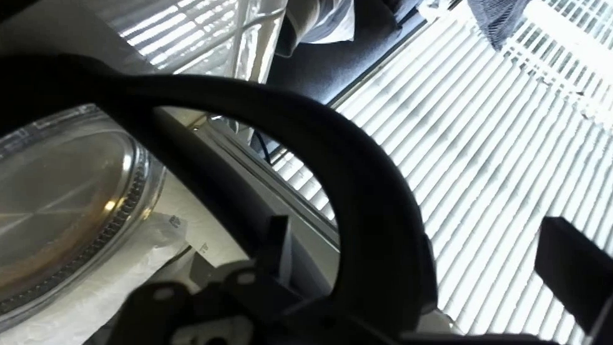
Seen from the camera, of point (x=576, y=115) and point (x=91, y=309) the further one is point (x=576, y=115).
Seen from the camera, of point (x=233, y=3) and point (x=547, y=334) the further one is point (x=547, y=334).
Seen from the camera, of point (x=492, y=5) and point (x=537, y=47) the further one is point (x=537, y=47).
Point (x=394, y=110) sits one hundred fifty-nine centimetres from the camera.
A straight line from point (x=233, y=3) to point (x=394, y=110) would be one hundred thirty-three centimetres long.
